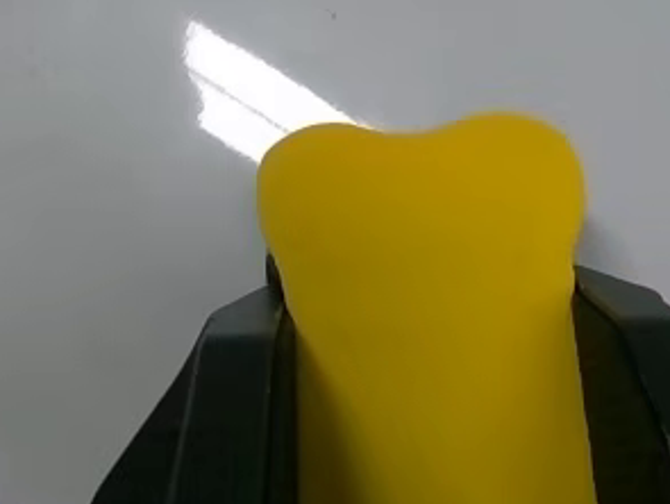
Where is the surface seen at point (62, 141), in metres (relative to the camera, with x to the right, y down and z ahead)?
(-0.047, -0.019, 0.155)

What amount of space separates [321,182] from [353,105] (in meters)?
0.05

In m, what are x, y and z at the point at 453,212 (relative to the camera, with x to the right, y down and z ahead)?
(0.013, -0.004, 0.098)

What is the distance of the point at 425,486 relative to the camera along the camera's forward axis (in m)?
0.09

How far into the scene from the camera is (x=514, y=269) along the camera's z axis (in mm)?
95

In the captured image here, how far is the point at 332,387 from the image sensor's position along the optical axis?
3.54 inches

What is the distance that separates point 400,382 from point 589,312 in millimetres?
20

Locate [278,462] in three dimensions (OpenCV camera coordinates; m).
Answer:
(-0.005, 0.017, 0.073)

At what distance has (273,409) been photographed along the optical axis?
0.245ft

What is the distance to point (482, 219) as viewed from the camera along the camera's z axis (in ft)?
0.32

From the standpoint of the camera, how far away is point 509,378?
0.296 ft

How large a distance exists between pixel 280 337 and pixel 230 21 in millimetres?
86

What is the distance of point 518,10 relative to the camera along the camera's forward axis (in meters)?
0.15

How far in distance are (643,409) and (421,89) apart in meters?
0.08

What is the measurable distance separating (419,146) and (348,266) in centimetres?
1.7

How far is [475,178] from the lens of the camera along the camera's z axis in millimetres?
100

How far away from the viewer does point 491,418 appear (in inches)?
3.48
